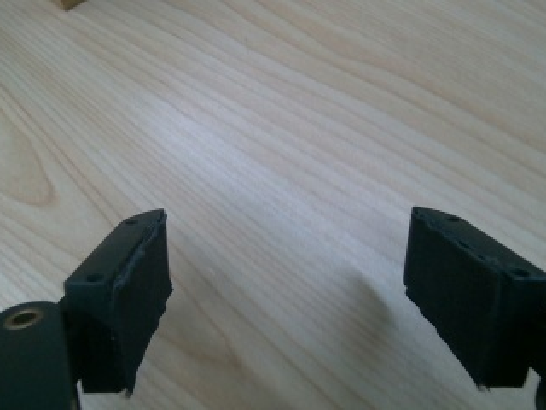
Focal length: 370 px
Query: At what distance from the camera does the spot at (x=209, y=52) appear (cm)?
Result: 15.6 cm
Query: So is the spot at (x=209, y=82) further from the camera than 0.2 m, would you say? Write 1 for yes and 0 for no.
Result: 0
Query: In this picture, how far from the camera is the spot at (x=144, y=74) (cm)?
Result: 14.7 cm
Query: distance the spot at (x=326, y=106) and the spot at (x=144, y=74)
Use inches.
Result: 2.9 in
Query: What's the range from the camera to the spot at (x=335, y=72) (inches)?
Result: 6.2 in
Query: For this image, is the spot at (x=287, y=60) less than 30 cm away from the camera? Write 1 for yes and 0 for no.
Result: 1
